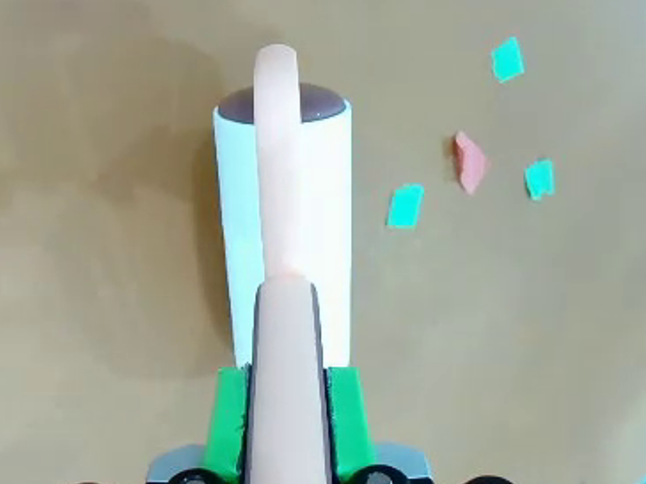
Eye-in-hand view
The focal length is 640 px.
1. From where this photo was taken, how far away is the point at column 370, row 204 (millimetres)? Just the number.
275
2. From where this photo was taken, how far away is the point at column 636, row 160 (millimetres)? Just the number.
405
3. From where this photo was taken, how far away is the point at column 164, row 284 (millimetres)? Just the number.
230
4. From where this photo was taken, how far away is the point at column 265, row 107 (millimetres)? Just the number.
149
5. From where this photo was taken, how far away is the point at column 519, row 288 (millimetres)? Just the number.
354
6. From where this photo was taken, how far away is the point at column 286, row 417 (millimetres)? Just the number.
120
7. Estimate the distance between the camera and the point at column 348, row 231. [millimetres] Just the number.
194
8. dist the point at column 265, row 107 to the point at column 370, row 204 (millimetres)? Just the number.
131
